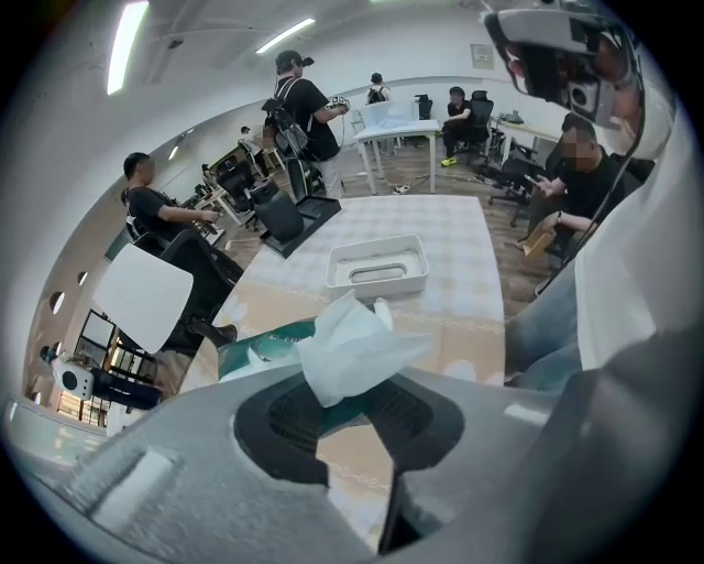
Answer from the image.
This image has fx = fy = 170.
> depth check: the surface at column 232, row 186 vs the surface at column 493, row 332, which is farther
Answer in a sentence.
The surface at column 232, row 186 is the farther one.
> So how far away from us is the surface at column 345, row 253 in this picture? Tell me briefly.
Close to 43.4 cm.
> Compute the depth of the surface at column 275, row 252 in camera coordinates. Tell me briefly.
Around 60.1 cm.
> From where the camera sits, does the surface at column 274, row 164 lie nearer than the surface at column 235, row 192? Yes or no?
No.
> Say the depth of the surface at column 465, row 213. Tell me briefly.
Around 44.4 cm.
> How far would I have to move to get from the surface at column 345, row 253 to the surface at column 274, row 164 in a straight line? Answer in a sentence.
It comes to 666.4 cm.
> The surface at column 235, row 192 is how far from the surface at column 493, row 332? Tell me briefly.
Somewhere around 287.0 cm.
